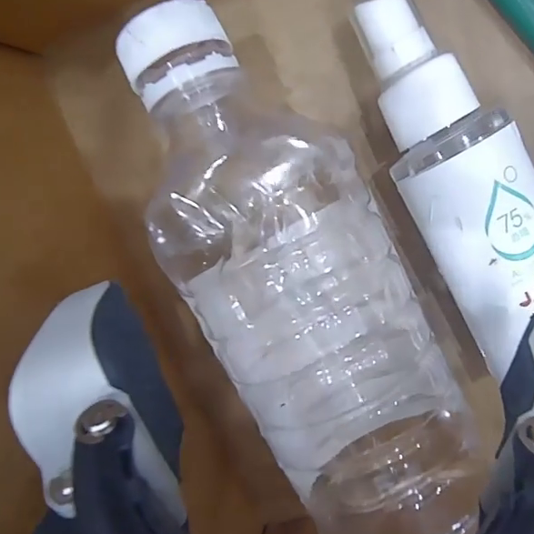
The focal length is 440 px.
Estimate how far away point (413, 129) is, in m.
0.14
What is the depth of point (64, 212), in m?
0.17
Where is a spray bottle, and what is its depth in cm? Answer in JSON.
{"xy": [484, 186], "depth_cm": 12.9}
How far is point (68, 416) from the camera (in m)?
0.09
